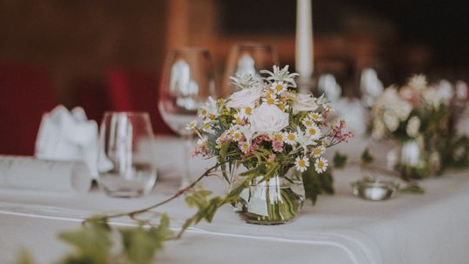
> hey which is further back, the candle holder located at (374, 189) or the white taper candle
The white taper candle
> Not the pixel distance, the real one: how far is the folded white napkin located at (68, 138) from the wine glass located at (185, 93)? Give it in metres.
0.20 m
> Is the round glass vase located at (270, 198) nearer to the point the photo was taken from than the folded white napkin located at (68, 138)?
Yes
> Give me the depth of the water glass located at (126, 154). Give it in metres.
1.42 m
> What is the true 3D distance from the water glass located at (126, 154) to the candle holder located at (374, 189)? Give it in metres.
0.35 m
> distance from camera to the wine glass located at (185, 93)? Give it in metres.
1.61 m
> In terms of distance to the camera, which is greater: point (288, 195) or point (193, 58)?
Point (193, 58)
